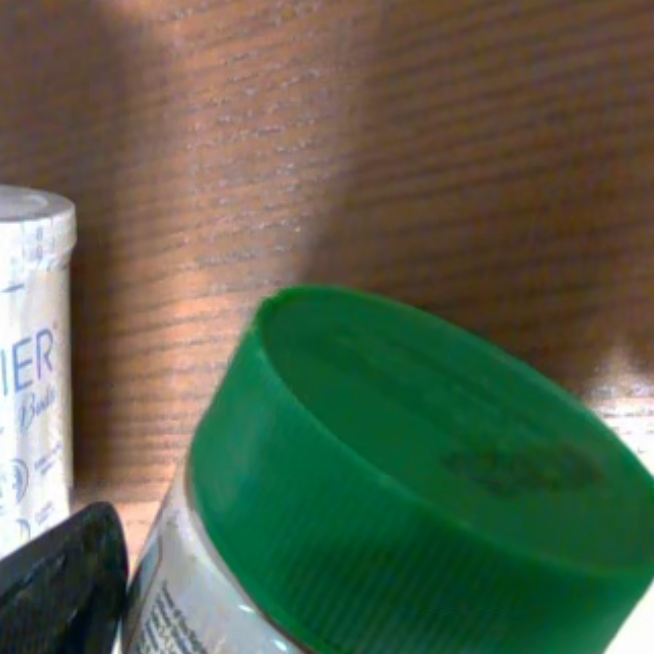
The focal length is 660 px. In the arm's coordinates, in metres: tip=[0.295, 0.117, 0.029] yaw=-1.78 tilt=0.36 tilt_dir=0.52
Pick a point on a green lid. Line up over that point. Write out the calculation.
Green lid: pixel (437, 520)
Spot straight below the gripper: (382, 559)
Gap right in the picture: about 0.012 m
Gap up in the picture: about 0.017 m
Picture right, in the arm's axes = (cos(yaw), sin(yaw)) = (cos(-1.78), sin(-1.78)) = (-0.208, -0.978)
Picture up, in the arm's axes = (-sin(yaw), cos(yaw)) = (0.978, -0.208)
Move = gap right * picture right + gap up * picture up = 0.012 * (-0.208, -0.978) + 0.017 * (0.978, -0.208) = (0.014, -0.015) m
Target = tip + move = (0.295, 0.117) + (0.014, -0.015) = (0.309, 0.102) m
Length of the move = sqrt(0.014^2 + (-0.015)^2) = 0.021 m
Lined up before moving (within 0.02 m)? 0.021 >= 0.02, so no
